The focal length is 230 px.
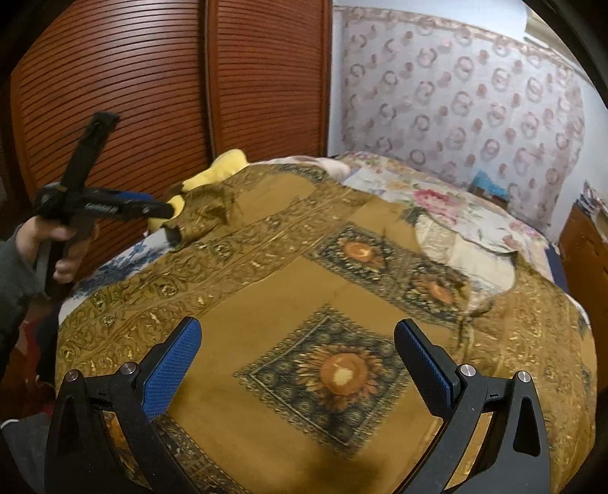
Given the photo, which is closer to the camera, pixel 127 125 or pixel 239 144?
pixel 127 125

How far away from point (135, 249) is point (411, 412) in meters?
0.350

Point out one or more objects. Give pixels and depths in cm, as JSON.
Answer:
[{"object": "slatted wooden wardrobe doors", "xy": [133, 95], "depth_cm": 45.2}]

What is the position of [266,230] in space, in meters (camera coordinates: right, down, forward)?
(-0.037, -0.027, 0.281)

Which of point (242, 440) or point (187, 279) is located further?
point (187, 279)

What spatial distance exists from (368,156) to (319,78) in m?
0.553

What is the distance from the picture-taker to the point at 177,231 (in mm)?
261

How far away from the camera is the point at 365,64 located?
4.935ft

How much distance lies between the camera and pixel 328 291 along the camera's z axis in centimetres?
21.2

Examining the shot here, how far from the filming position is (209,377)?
147mm

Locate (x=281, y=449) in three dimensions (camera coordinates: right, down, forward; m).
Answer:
(-0.010, 0.124, 0.108)

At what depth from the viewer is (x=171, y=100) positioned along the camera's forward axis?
0.564 m

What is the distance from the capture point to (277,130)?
0.956 metres

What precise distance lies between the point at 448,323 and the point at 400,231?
14.4cm

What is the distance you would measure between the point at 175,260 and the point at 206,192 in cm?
13.7

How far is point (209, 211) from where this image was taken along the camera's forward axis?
286 mm

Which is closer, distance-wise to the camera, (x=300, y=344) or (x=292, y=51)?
(x=300, y=344)

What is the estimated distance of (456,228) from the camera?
809 millimetres
